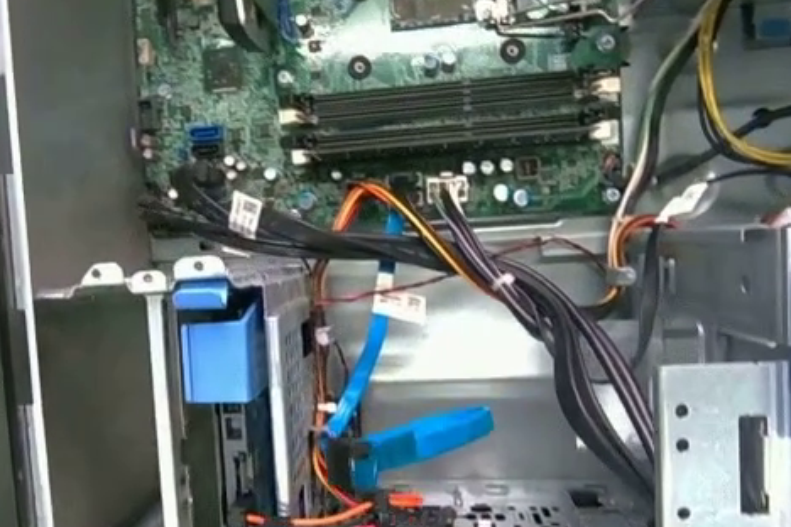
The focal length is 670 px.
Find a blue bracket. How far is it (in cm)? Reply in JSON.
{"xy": [433, 434], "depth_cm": 24.2}
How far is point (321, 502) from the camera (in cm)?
30.2
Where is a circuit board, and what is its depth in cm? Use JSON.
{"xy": [381, 70], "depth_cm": 34.1}
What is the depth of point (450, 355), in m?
0.36
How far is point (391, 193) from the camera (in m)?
0.30
